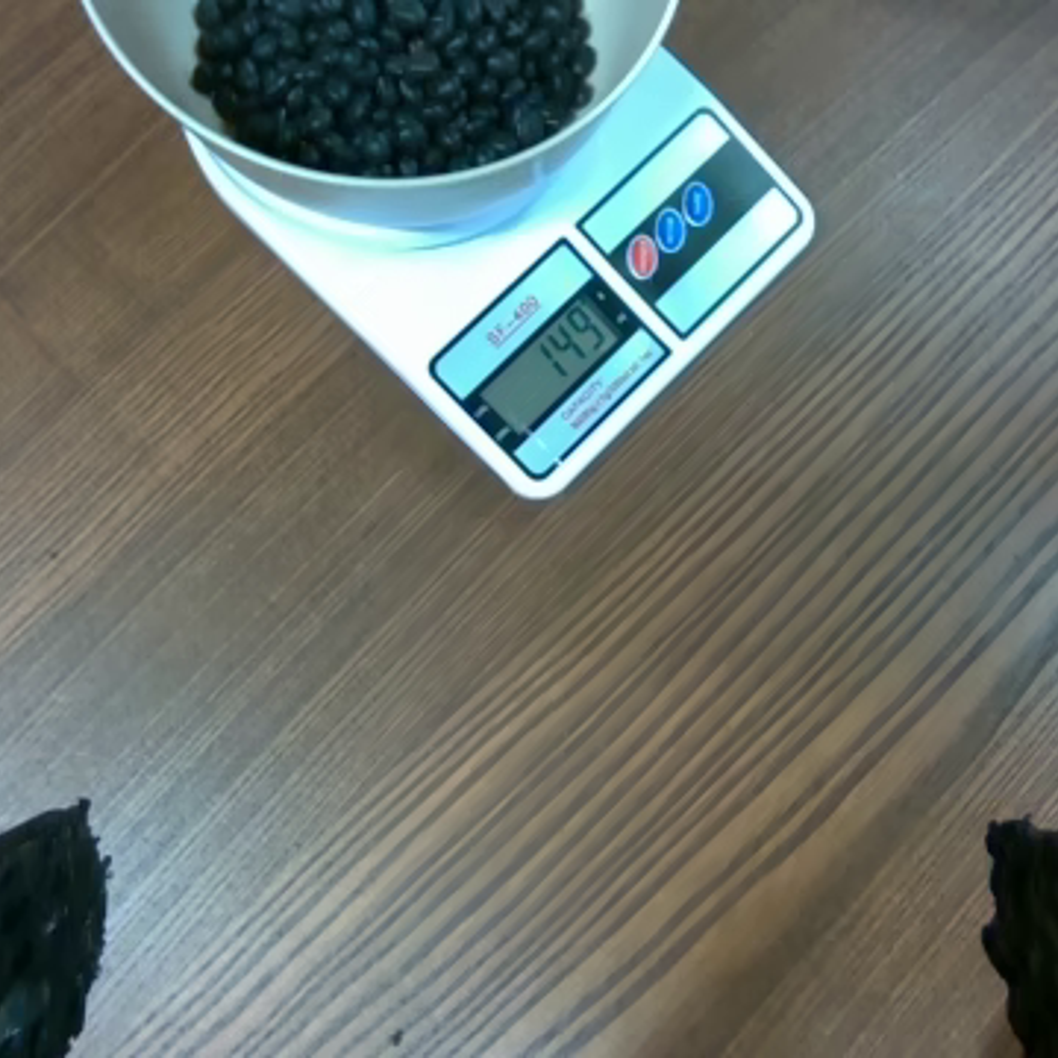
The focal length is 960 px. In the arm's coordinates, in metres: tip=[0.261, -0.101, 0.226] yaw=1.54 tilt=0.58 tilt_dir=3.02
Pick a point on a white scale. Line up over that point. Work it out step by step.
White scale: at (542, 321)
Going straight down, the gripper lands at: (521, 710)
Error right in the image ≈ 0.004 m
Error up in the image ≈ 0.133 m
Image right, in the arm's axes = (cos(yaw), sin(yaw)) = (cos(1.54), sin(1.54)) = (0.031, 1.000)
Image up, in the arm's axes = (-sin(yaw), cos(yaw)) = (-1.000, 0.031)
Move = error right × image right + error up × image up = 0.004 × (0.031, 1.000) + 0.133 × (-1.000, 0.031) = (-0.133, 0.008) m
Target = tip + move = (0.261, -0.101) + (-0.133, 0.008) = (0.128, -0.093) m
Distance to move = √((-0.133)² + 0.008²) = 0.133 m
Lined up before moving (within 0.02 m)? 0.133 ≥ 0.02, so no
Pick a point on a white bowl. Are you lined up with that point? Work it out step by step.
White bowl: at (424, 195)
Going straight down, the gripper lands at: (521, 710)
Error right in the image ≈ -0.030 m
Error up in the image ≈ 0.142 m
Image right, in the arm's axes = (cos(yaw), sin(yaw)) = (cos(1.54), sin(1.54)) = (0.031, 1.000)
Image up, in the arm's axes = (-sin(yaw), cos(yaw)) = (-1.000, 0.031)
Move = error right × image right + error up × image up = -0.030 × (0.031, 1.000) + 0.142 × (-1.000, 0.031) = (-0.143, -0.026) m
Target = tip + move = (0.261, -0.101) + (-0.143, -0.026) = (0.118, -0.127) m
Distance to move = √((-0.143)² + (-0.026)²) = 0.145 m
Lined up (within 0.02 m)? 0.145 ≥ 0.02, so no
